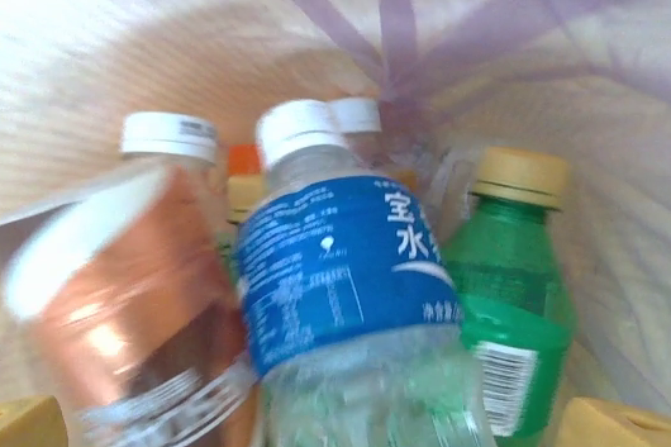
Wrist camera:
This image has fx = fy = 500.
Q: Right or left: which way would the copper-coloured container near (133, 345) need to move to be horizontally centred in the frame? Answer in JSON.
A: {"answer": "right"}
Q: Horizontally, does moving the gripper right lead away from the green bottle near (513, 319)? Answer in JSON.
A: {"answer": false}
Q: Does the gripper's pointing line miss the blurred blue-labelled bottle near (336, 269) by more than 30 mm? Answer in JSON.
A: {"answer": false}
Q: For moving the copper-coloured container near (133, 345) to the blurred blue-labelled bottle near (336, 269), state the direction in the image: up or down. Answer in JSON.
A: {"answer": "up"}
